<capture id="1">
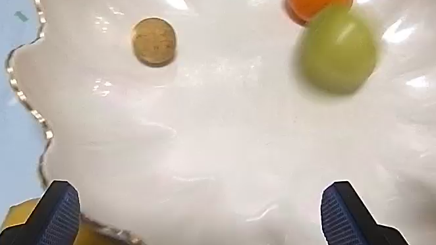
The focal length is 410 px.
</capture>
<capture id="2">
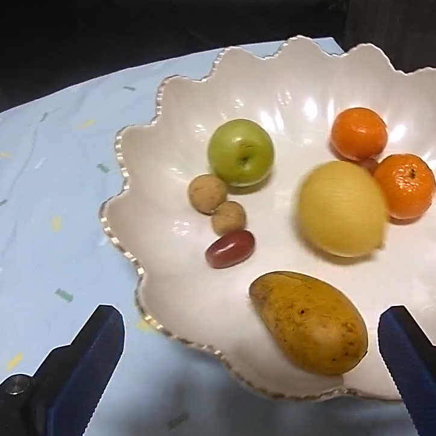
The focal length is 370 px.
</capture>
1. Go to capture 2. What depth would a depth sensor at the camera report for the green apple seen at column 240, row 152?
24.7 centimetres
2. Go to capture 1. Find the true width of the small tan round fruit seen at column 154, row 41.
2.6 centimetres
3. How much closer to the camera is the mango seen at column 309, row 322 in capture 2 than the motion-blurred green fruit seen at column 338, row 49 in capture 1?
4.6 centimetres
